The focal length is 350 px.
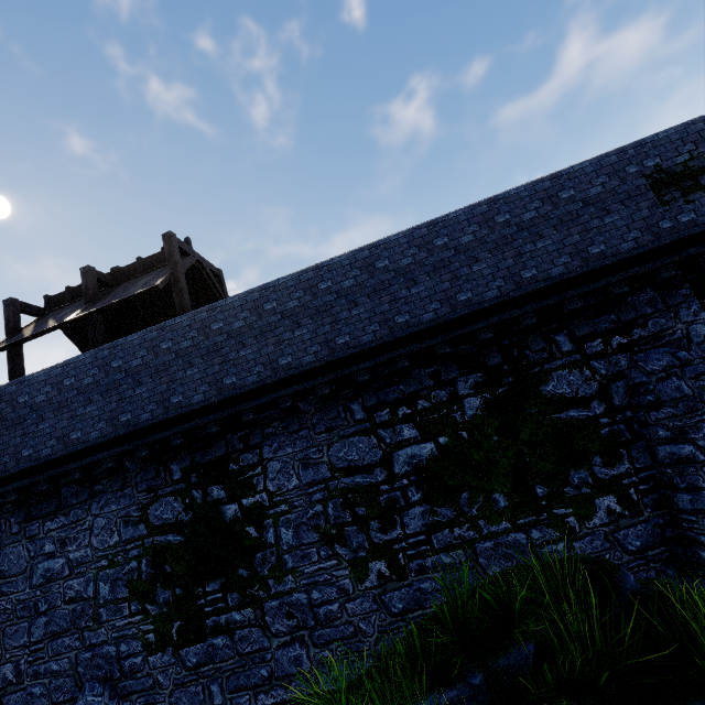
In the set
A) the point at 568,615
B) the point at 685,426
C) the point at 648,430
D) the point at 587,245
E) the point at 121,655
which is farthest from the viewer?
the point at 121,655

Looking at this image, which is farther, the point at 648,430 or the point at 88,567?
the point at 88,567

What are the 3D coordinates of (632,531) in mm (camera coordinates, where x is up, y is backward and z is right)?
(-3622, -7133, 5673)

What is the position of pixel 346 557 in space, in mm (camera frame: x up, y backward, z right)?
(-4660, -7996, -137)

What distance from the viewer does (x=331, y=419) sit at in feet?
27.8

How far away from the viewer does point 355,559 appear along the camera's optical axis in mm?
7961

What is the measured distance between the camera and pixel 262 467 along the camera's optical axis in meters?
8.73

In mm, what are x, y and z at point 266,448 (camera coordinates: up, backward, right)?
(-2408, -8805, -2160)

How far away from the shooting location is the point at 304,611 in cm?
794

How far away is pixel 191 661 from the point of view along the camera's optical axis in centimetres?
817

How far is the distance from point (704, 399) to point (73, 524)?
48.5ft

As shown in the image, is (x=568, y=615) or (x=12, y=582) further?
(x=12, y=582)

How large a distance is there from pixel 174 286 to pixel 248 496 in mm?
6485

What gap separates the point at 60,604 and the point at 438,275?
12.6 m

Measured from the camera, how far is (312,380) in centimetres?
852

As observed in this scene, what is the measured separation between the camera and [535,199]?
827 cm

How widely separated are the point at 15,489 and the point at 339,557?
888cm

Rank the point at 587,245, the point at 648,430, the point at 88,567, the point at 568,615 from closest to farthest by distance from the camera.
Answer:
the point at 568,615
the point at 648,430
the point at 587,245
the point at 88,567

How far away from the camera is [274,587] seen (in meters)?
8.15

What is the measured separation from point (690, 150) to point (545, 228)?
3507mm

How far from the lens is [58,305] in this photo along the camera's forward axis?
12.9 metres

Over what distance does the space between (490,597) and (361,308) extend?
600cm
